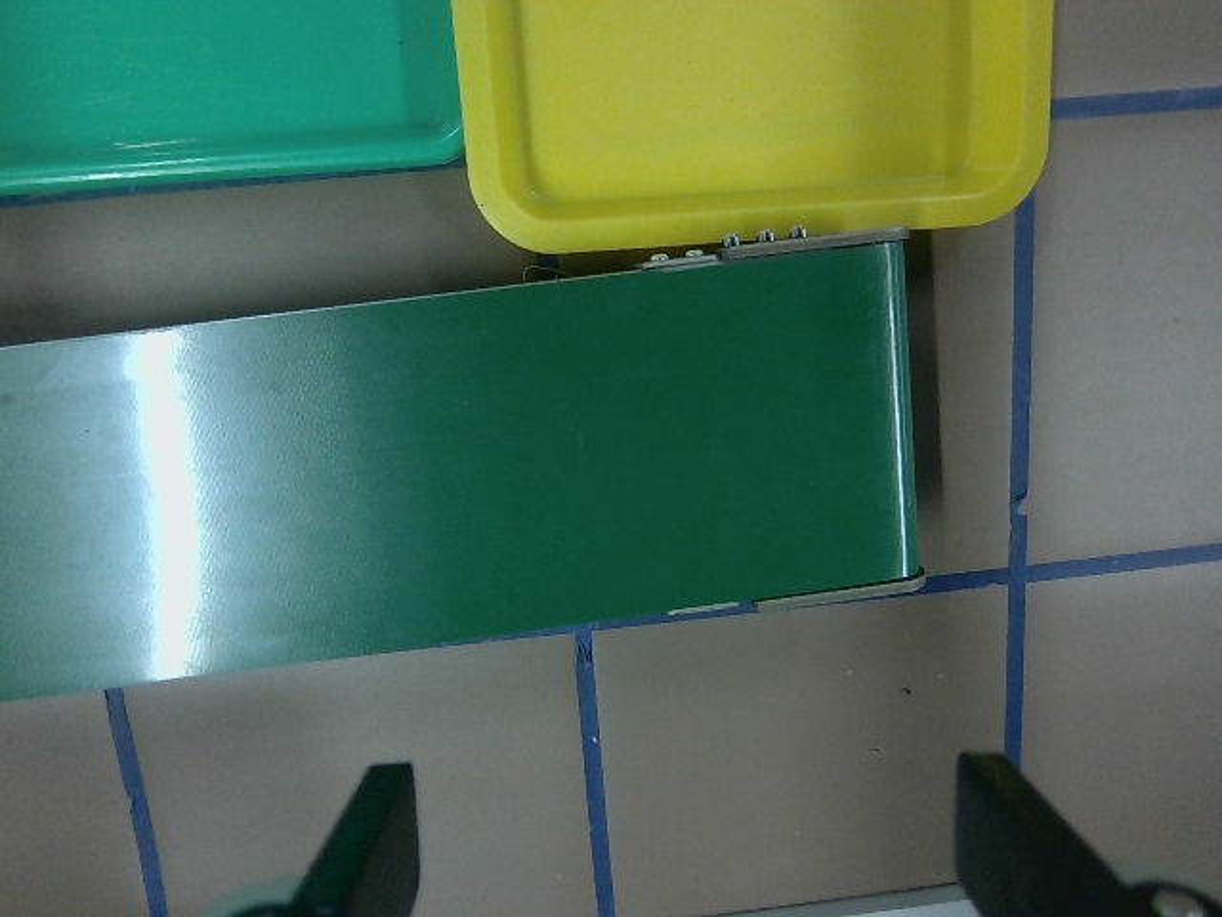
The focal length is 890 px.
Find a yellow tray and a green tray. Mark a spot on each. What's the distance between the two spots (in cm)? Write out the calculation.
Yellow tray: at (631, 123), depth ≈ 42.0 cm
Green tray: at (125, 94), depth ≈ 39.9 cm
Offset across the image ≈ 22.9 cm
Depth offset = 42.0 - 39.9 = 2.1 cm
Distance = sqrt(offset across the image^2 + depth offset^2) = sqrt(22.9^2 + 2.1^2) = 23.0 cm
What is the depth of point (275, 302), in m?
0.43
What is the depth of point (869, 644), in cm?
49.1
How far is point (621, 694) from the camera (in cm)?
48.6
